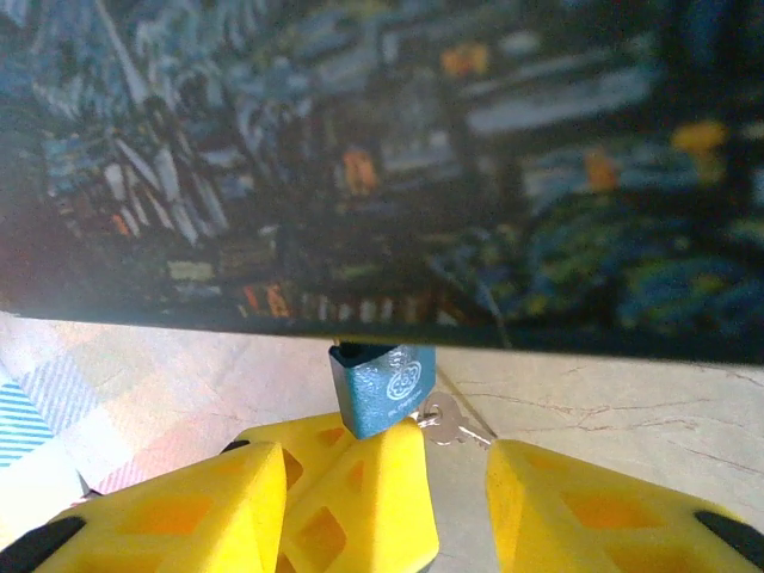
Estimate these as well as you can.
<question>Would an on-camera flash light the padlock less strongly than the small silvery key at <444, 420>?</question>
<answer>no</answer>
<question>Would the small silvery key at <444, 420> need a longer hook than the padlock to pull it in to the camera?</question>
<answer>yes</answer>
